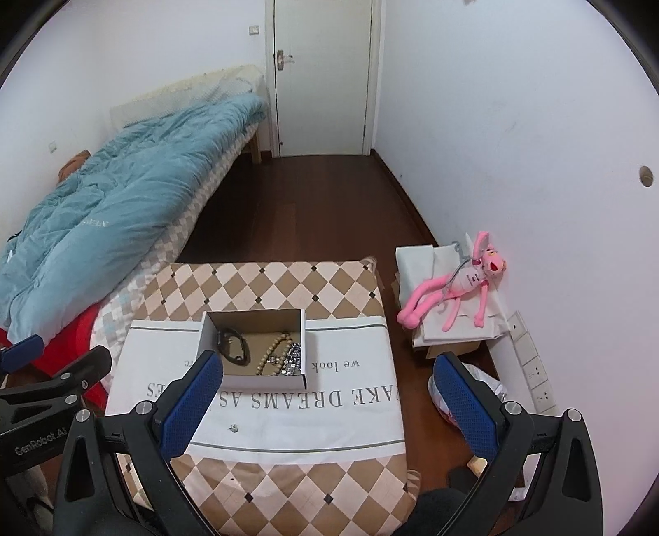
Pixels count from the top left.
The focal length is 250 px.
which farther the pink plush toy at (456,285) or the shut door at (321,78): the shut door
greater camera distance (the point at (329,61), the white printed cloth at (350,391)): the point at (329,61)
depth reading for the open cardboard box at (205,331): 402 mm
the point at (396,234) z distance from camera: 1432 mm
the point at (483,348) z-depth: 849 mm
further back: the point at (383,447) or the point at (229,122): the point at (229,122)
